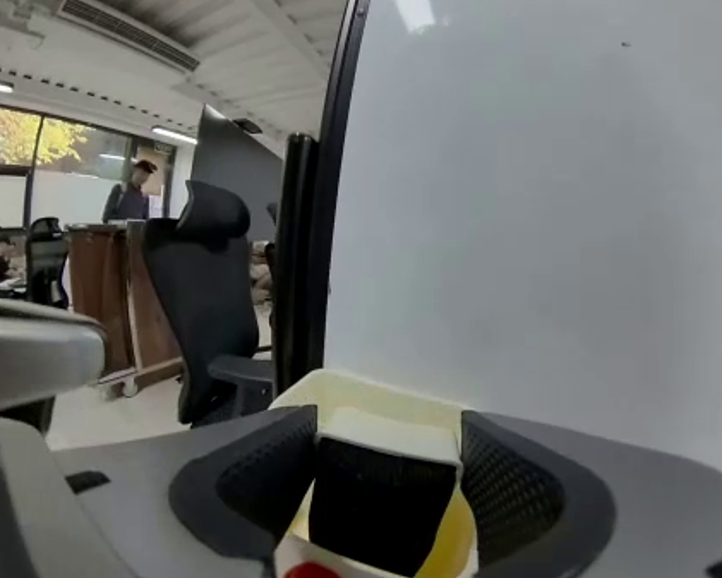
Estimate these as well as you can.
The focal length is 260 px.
is the spot at pixel [484, 314] nearer to camera compared to the black eraser at [381, 506]
No
The spot at pixel [312, 67] — depth? Use cm. A rough figure will do.
178
Pick the nearer of the spot at pixel [247, 271] and the spot at pixel [585, 232].
spot at pixel [585, 232]
How far away from the viewer does the spot at pixel [458, 93] sit? Use cm. A rough figure will do.
13
What is the depth value of the spot at pixel [544, 275]? Use cm. A rough figure will do.
13
Report the depth value at the spot at pixel [405, 215]. Use cm. A rough figure will do.
16
